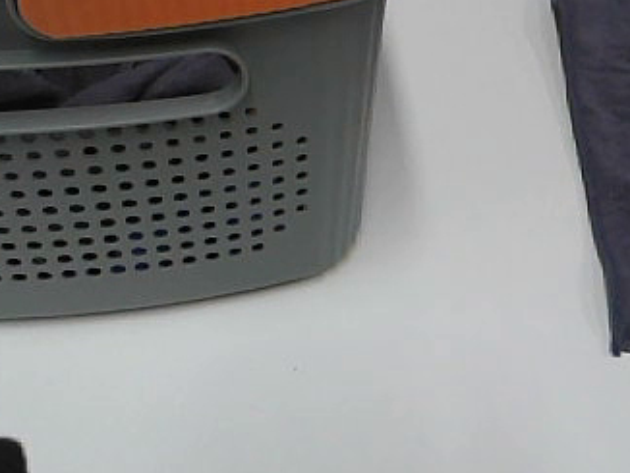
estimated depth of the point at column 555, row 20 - 62.6 cm.
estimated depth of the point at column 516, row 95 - 57.2 cm.
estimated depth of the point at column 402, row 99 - 56.8 cm.
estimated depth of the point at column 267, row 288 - 46.7 cm.
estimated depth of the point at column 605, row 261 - 47.8 cm.
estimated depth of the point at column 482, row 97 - 57.0 cm.
